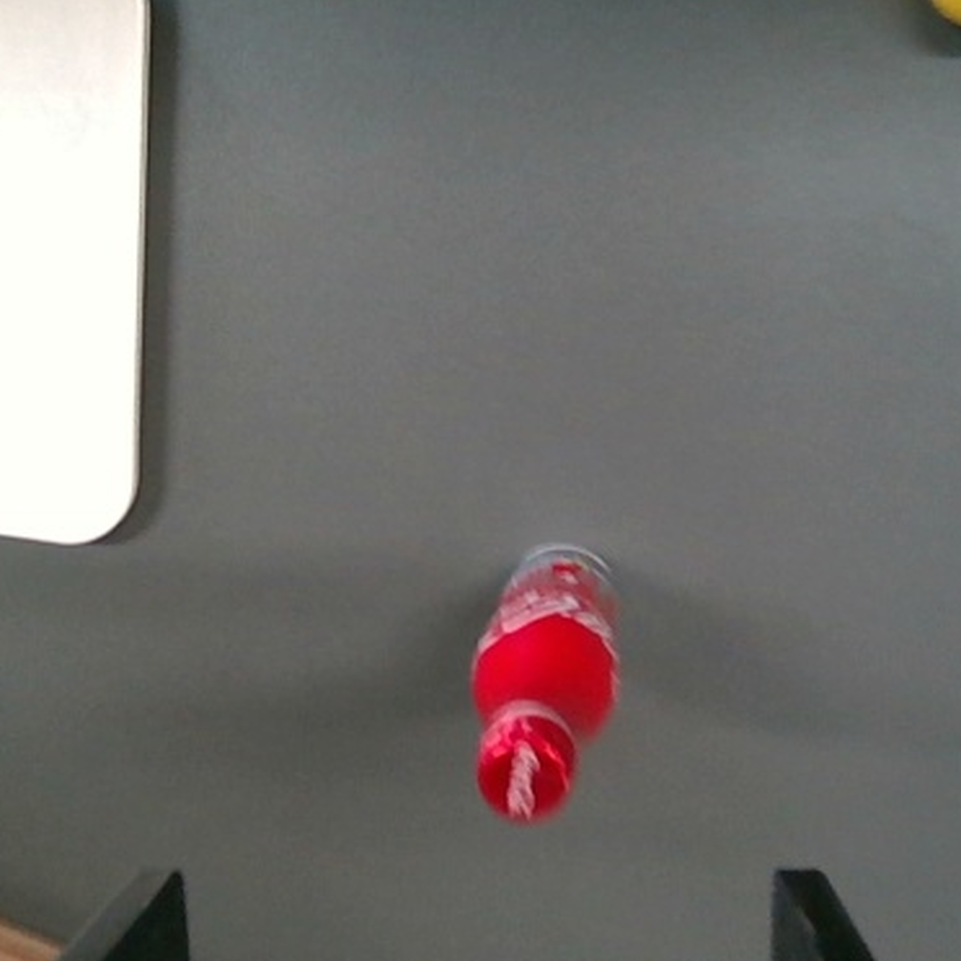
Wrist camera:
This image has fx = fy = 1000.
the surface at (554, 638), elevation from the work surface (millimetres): 124
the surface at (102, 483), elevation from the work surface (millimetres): 0
